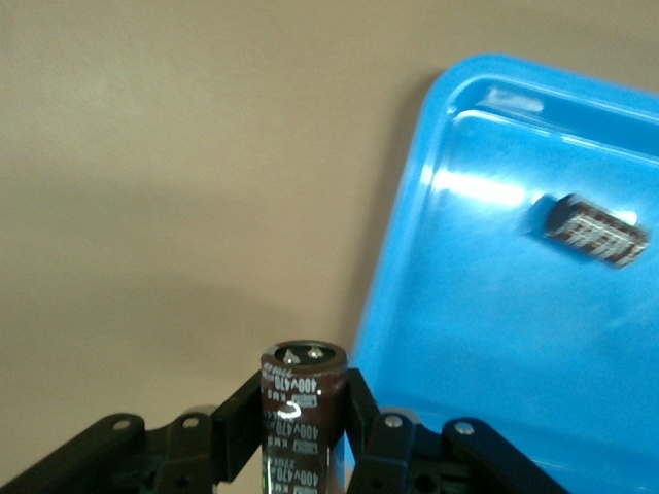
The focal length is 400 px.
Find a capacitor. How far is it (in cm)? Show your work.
Pixel: (303, 373)
Edge pixels: (263, 417), (342, 417)
Size in the image = 342 - 263 = 79 px
Actual size ≈ 2.4 cm
Depth = focal length * actual size / size in the image = 400 * 2.4 / 79 = 12.2 cm
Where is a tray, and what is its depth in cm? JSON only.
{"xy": [497, 326], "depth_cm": 26.4}
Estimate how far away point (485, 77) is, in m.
0.216
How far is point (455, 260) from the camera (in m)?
0.259
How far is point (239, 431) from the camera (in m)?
0.113
